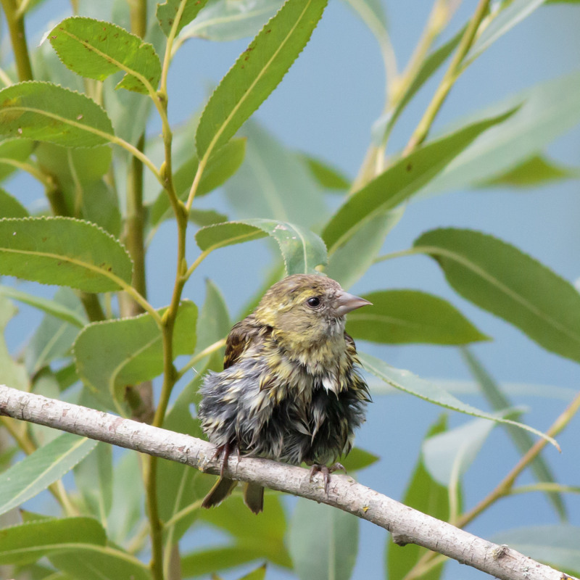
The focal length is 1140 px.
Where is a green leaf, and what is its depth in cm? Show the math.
Location: (432, 391)
Edge pixels: (358, 357), (557, 445)
Size in pixels = √((557 - 358)² + (445 - 357)²) = 218 px
Actual size ≈ 7.3 cm
Depth = focal length · actual size / size in pixels = 1140 · 7.3 / 218 = 38.2 cm
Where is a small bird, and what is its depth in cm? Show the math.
Location: (286, 383)
Edge pixels: (245, 500), (328, 278)
Size in pixels = √((328 - 245)² + (500 - 278)²) = 237 px
Actual size ≈ 8.6 cm
Depth = focal length · actual size / size in pixels = 1140 · 8.6 / 237 = 41.4 cm
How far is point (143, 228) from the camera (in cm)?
45.6
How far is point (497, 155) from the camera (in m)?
0.537
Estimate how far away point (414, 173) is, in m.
0.429
